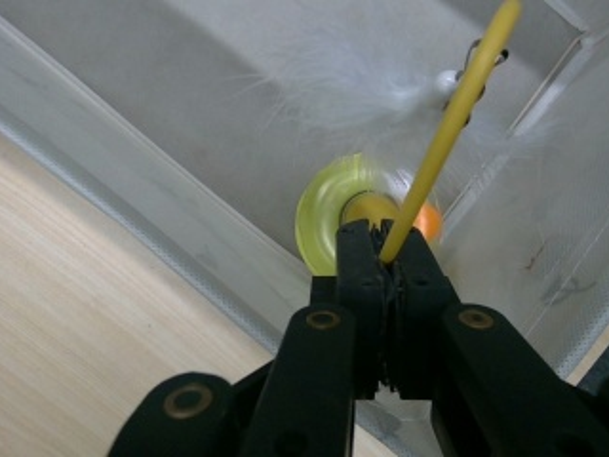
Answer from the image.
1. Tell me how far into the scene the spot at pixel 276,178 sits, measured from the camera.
Around 12.6 in
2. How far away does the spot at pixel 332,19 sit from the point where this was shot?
Around 12.2 in
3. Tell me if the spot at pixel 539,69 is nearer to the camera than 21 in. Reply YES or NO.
YES
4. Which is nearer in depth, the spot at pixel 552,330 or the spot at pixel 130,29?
The spot at pixel 552,330
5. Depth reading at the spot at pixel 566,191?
Around 7.3 in
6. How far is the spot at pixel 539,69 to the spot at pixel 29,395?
Around 18.6 in
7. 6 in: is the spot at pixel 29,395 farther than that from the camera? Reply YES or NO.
YES
